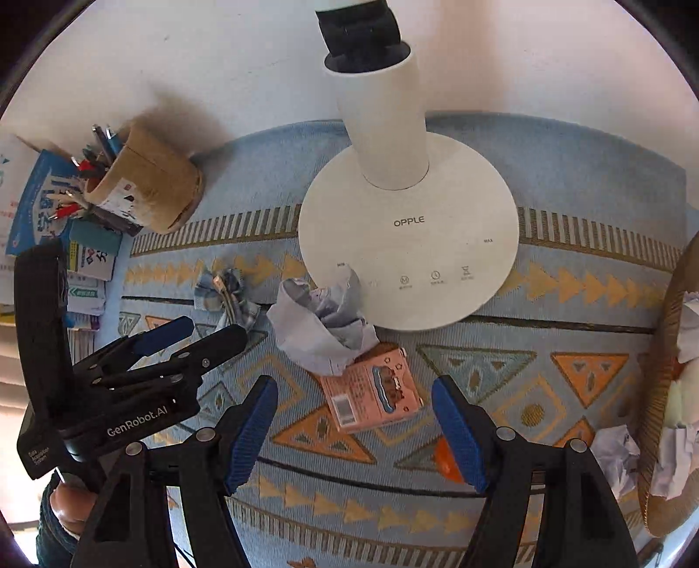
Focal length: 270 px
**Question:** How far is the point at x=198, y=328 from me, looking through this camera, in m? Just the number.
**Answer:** 0.223

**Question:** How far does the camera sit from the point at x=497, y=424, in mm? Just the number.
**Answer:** 152

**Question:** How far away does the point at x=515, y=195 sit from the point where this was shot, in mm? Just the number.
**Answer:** 167

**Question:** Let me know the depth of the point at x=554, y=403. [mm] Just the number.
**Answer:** 142

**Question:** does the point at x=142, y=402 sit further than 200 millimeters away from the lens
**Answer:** No.

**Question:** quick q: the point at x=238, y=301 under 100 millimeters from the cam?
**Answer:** No.

